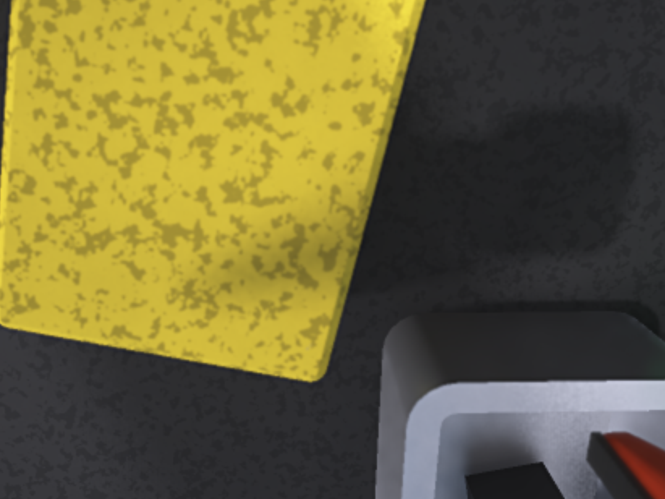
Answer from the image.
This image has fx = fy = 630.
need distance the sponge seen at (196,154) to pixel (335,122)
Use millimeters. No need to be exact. 25
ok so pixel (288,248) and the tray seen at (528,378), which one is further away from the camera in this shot tray seen at (528,378)
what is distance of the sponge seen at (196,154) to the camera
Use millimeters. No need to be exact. 110
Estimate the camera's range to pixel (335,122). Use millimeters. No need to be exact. 110
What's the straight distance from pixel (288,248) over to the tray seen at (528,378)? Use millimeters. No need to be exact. 61
